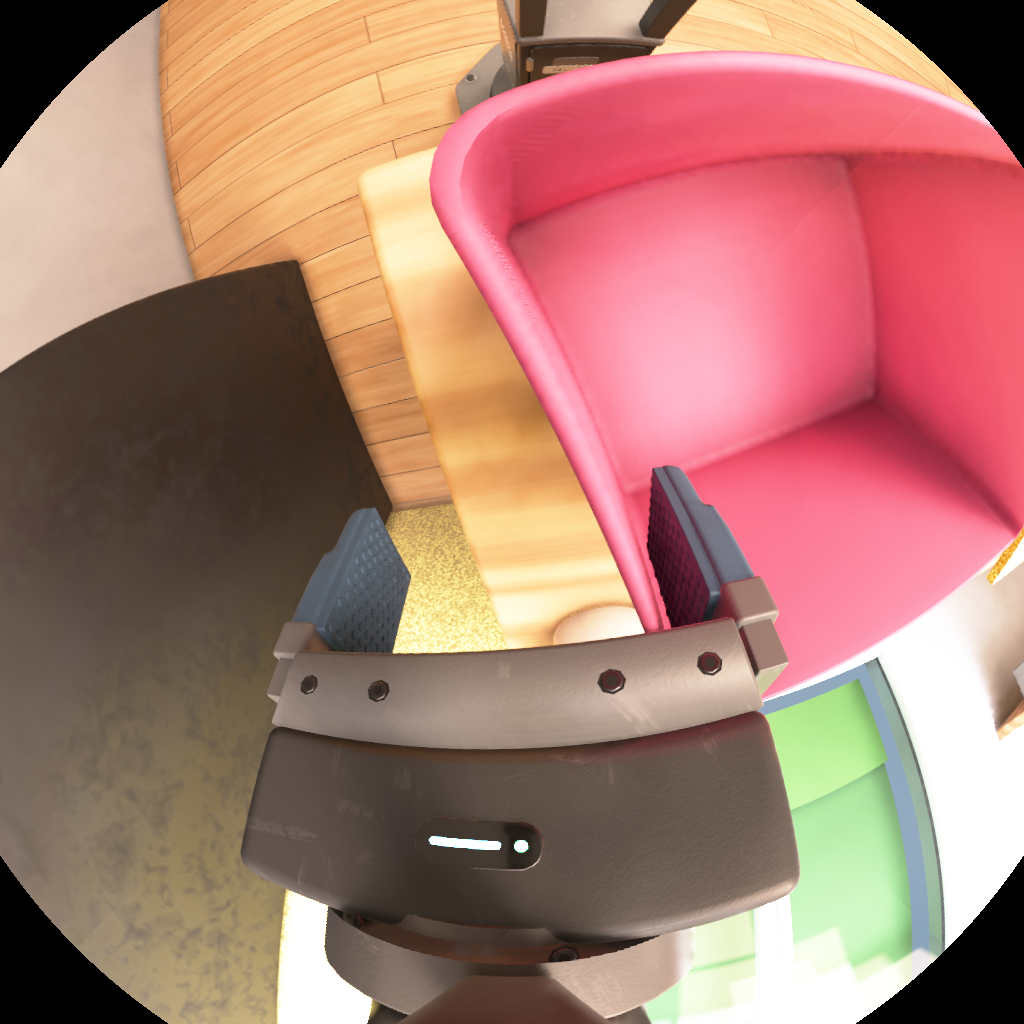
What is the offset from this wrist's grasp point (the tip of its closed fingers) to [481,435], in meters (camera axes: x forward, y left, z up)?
(0.063, 0.018, 0.047)

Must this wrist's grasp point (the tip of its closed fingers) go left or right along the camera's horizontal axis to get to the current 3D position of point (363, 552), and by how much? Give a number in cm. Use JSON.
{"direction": "left", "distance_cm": 4.9}

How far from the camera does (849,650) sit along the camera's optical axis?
0.089m

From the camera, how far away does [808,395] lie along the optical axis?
0.534ft

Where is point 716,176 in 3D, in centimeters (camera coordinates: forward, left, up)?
(9.8, -9.1, 14.9)

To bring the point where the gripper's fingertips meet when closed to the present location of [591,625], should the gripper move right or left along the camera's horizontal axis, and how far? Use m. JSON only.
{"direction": "right", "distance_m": 0.059}

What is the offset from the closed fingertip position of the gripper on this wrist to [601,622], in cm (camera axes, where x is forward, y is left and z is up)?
(14.0, -6.7, -7.9)

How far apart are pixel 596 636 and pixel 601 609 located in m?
0.025

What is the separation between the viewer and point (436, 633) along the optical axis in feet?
2.472

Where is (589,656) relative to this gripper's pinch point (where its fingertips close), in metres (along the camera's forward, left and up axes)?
(-0.070, -0.012, -0.020)

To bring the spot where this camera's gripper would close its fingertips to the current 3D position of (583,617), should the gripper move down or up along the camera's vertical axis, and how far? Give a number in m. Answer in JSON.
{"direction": "down", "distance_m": 0.077}

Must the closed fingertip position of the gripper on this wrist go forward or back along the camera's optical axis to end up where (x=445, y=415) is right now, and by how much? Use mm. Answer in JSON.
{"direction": "forward", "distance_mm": 55}

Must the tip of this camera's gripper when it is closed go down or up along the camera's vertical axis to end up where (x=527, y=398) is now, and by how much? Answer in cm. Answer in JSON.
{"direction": "up", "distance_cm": 6.3}

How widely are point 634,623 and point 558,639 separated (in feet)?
0.208

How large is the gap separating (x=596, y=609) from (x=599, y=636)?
26 millimetres

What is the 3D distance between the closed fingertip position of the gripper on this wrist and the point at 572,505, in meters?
0.099

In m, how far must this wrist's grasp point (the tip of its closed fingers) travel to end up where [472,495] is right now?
0.093

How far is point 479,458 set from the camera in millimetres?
203

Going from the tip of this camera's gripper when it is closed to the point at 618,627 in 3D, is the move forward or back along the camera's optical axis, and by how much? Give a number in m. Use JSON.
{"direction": "forward", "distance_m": 0.135}

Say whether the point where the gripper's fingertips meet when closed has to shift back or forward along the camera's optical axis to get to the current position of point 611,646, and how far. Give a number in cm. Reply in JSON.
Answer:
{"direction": "back", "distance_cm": 6.9}
